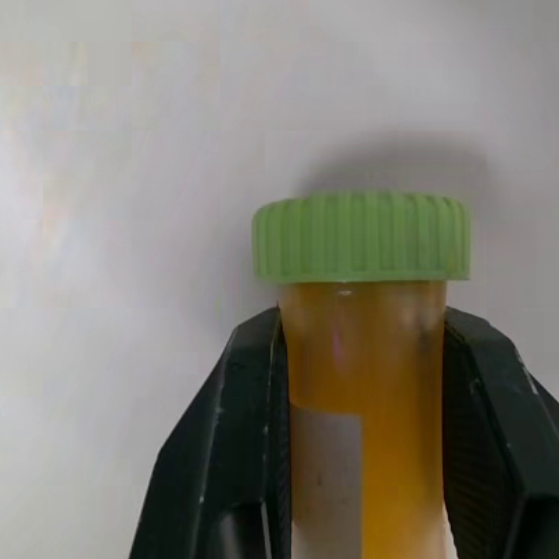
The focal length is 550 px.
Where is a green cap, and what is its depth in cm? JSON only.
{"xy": [362, 236], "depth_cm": 7.5}
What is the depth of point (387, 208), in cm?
7.5
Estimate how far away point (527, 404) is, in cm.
6.7
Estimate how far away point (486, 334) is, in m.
0.079
